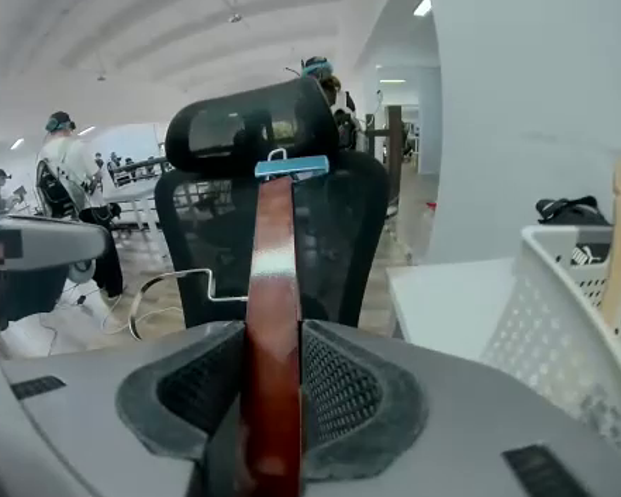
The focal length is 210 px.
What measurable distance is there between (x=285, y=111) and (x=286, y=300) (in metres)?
0.354

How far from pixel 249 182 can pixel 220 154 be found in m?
0.086

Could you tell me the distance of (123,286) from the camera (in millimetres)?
1544

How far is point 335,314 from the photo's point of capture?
485 millimetres

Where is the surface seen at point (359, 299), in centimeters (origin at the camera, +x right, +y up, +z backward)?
(10.8, -11.1, -47.2)

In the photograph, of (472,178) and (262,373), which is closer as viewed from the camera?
(262,373)

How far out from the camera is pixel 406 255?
6.160ft

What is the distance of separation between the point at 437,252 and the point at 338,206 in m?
1.223

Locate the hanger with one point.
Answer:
(275, 268)

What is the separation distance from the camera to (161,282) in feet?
5.412

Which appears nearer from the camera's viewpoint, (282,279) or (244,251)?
(282,279)

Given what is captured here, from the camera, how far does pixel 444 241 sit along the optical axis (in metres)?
1.260

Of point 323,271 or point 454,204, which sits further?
point 454,204

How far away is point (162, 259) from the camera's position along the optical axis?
196.9 centimetres

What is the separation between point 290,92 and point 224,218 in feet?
0.967

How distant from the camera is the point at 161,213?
0.440 metres

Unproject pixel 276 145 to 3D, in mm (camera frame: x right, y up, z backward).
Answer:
(-60, 194, -371)

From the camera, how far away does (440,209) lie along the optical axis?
1276 mm
